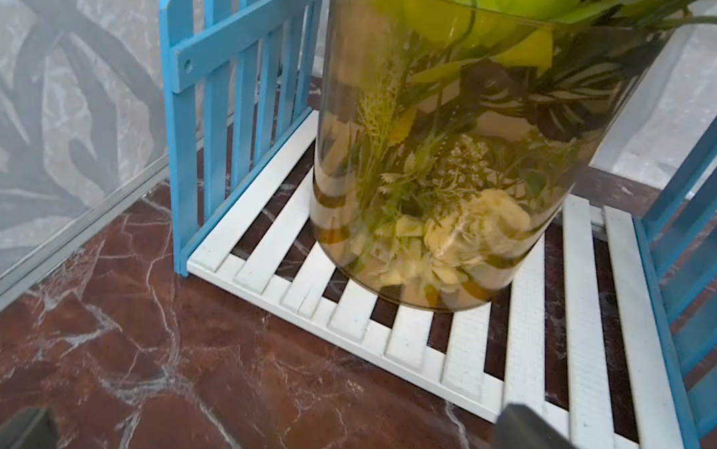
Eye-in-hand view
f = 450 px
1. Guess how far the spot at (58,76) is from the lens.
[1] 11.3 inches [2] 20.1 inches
1
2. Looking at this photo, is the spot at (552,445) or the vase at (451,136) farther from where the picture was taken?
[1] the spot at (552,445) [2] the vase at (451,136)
2
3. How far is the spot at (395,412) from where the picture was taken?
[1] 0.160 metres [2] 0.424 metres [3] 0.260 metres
3
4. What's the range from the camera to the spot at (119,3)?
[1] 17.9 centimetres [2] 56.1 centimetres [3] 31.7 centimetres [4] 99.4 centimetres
3
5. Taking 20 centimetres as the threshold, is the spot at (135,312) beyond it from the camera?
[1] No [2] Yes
2
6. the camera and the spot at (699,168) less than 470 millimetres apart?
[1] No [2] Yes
2
